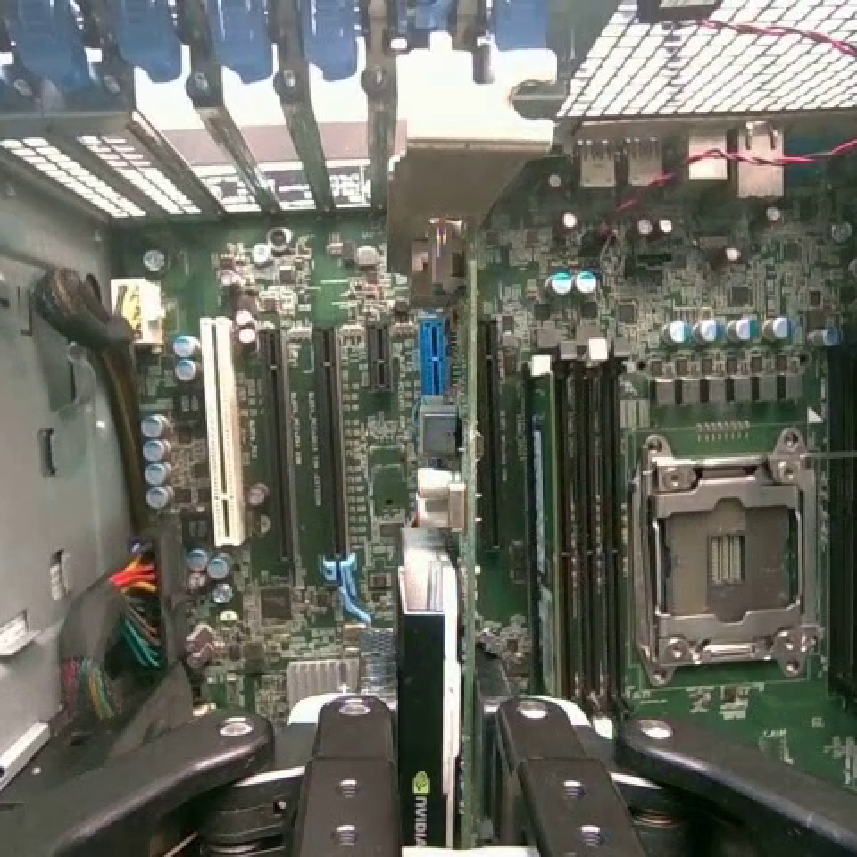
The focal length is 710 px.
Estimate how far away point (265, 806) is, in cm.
9.5
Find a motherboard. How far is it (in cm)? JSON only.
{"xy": [695, 549], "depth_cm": 28.2}
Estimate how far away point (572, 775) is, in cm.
8.8
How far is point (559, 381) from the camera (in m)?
0.272
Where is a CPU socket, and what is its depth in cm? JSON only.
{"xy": [723, 527], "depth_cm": 28.1}
